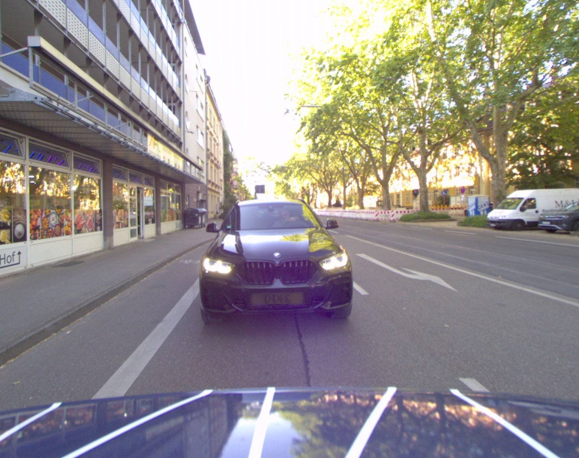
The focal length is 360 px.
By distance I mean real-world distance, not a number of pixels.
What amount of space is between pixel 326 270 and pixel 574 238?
1782 cm

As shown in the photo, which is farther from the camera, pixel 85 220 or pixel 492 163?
pixel 492 163

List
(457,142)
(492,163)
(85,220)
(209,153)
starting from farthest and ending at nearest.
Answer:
(457,142)
(209,153)
(492,163)
(85,220)

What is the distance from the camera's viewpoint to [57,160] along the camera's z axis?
33.8ft

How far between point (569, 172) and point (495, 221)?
50.7 ft

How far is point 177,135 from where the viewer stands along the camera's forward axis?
74.1 ft

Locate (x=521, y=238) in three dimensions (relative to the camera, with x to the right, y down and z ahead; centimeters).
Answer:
(1082, 40, 1739)

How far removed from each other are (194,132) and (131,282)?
23.2 metres

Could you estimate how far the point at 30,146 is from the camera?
7947 mm

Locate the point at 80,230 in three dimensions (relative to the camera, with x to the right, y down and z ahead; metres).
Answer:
(-6.07, 0.03, 10.05)

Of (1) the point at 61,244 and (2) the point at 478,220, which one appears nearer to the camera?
(1) the point at 61,244

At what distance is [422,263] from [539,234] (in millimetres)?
12958

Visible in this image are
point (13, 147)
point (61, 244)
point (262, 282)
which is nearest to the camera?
point (262, 282)

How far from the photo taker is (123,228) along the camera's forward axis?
44.3 ft

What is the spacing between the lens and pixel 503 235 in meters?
19.2

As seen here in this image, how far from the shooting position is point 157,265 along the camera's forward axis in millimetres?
9764

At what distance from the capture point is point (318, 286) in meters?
4.11

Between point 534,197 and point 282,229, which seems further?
point 534,197

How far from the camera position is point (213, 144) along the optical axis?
42247mm

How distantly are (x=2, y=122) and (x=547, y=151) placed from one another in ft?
130

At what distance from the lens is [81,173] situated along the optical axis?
462 inches

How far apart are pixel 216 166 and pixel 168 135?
24706mm

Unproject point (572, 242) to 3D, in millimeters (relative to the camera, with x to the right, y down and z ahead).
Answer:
(11672, 536, 15509)
